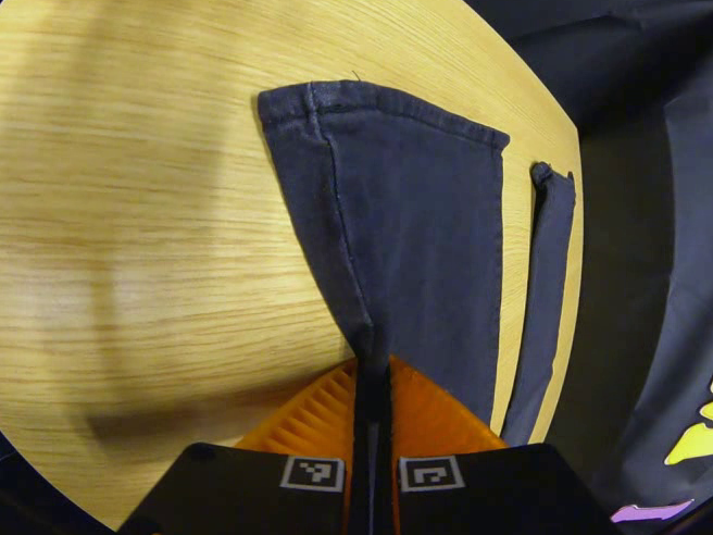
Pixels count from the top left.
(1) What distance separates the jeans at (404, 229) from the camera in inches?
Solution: 6.5
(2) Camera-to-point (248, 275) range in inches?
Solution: 4.7
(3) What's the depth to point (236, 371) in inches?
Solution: 4.7
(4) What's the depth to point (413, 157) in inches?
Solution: 6.5
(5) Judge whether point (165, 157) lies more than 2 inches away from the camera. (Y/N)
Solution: Y.
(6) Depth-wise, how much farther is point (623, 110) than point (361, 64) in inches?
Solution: 10.9
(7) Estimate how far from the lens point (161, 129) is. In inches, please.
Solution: 3.5
